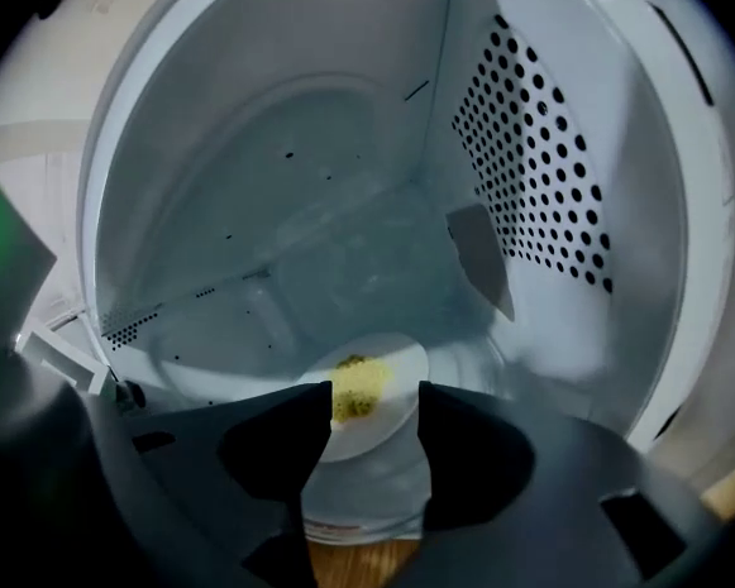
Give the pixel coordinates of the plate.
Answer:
[381, 424]

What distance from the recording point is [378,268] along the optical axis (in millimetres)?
270

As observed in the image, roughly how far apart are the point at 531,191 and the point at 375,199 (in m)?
0.21

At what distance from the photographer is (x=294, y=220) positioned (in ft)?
0.67

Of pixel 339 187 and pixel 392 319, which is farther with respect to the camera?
pixel 392 319

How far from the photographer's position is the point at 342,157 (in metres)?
0.12

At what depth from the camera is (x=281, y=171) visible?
0.11 m

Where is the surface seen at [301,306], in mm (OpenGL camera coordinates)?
(-112, -22, -316)

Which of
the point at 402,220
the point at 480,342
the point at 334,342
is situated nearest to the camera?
the point at 480,342

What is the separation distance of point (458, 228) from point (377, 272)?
0.490ft

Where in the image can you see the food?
(353, 386)

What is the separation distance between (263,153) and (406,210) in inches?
7.20

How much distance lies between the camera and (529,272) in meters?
0.06

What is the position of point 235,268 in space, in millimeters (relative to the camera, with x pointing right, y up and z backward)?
(-176, 33, -227)

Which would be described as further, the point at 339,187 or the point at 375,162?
the point at 339,187

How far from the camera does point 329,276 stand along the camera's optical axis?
28.8cm

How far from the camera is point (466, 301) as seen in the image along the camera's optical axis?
0.725ft

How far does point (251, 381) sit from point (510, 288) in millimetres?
303

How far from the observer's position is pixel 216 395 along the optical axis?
17.7cm
